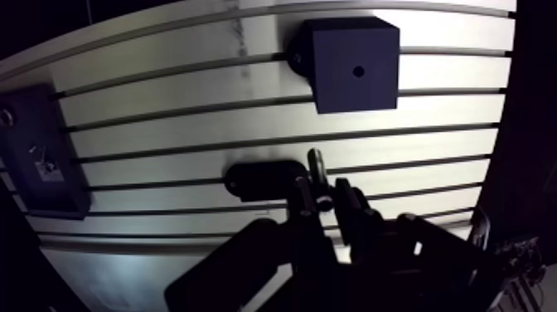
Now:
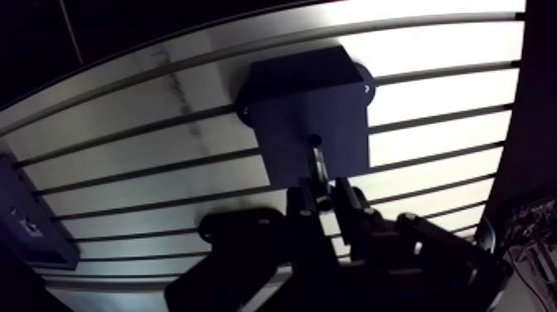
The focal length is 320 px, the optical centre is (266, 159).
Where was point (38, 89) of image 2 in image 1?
[103, 19]
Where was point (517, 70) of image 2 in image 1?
[509, 60]
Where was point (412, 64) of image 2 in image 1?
[427, 40]
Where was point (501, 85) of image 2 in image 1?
[495, 72]
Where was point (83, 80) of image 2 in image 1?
[153, 14]
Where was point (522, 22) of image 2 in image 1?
[513, 20]
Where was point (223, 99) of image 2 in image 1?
[275, 48]
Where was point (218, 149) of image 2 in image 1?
[261, 94]
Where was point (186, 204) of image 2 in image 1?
[217, 150]
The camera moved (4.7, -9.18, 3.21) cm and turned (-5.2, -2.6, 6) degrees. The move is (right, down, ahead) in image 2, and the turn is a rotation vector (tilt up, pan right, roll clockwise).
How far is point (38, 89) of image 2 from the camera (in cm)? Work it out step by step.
In image 1: (103, 19)
Lens distortion: too large to triangulate
Depth by eye ≈ 25.7 cm
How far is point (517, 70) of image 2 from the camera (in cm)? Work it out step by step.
In image 1: (509, 60)
Lens distortion: too large to triangulate
Depth by eye ≈ 23.6 cm
